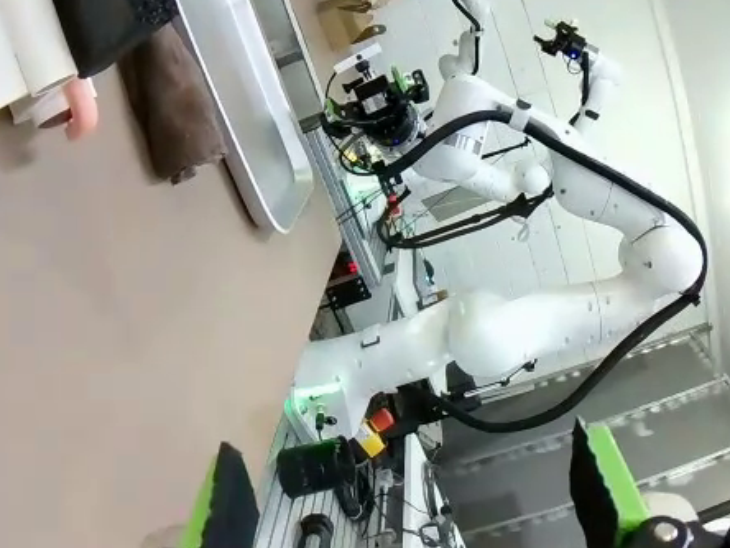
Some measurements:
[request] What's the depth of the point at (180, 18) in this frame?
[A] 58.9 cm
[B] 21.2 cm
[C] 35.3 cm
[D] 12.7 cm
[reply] A
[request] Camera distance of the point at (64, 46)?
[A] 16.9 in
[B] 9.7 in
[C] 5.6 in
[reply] B
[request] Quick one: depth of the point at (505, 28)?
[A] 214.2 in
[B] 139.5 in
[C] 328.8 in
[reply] B
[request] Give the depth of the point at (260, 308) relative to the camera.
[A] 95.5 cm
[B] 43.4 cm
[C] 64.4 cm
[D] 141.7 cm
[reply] C
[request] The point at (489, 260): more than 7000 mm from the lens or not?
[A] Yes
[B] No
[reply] B
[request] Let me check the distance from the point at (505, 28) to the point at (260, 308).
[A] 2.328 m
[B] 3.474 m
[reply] B
